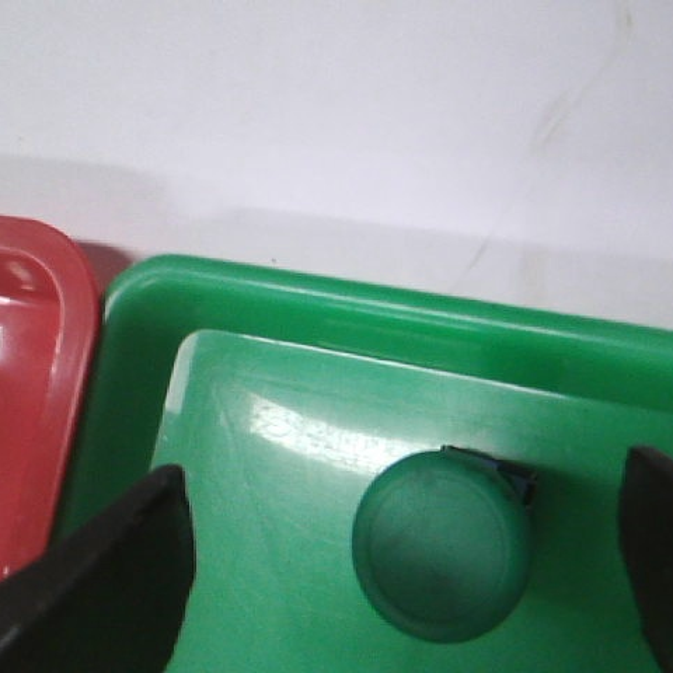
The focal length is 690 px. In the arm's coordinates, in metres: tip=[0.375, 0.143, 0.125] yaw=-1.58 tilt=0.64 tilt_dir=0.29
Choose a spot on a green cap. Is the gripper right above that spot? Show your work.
Green cap: at (445, 544)
Where the gripper would land: (447, 507)
Gap right in the image: about -0.001 m
Gap up in the image: about -0.007 m
Image right, in the arm's axes = (cos(yaw), sin(yaw)) = (cos(-1.58), sin(-1.58)) = (-0.009, -1.000)
Image up, in the arm's axes = (-sin(yaw), cos(yaw)) = (1.000, -0.009)
Move = gap right * image right + gap up * image up = -0.001 * (-0.009, -1.000) + (-0.007) * (1.000, -0.009) = (-0.007, 0.001) m
New position = tip + move = (0.375, 0.143) + (-0.007, 0.001) = (0.368, 0.144) m
Distance to move = sqrt((-0.007)^2 + 0.001^2) = 0.007 m
Lined up (within 0.02 m)? 0.007 < 0.02, so yes
